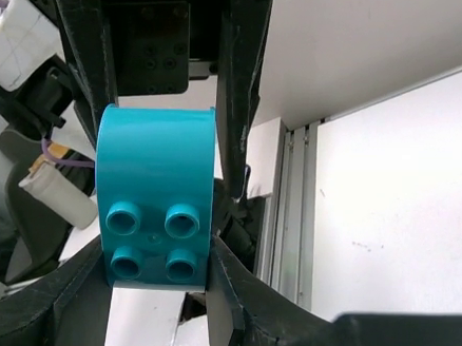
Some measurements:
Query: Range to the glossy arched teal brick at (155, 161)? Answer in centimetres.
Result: About 10.9 centimetres
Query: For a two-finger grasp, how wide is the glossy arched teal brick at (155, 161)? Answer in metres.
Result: About 0.030 metres
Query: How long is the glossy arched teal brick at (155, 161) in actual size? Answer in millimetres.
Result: About 53 millimetres
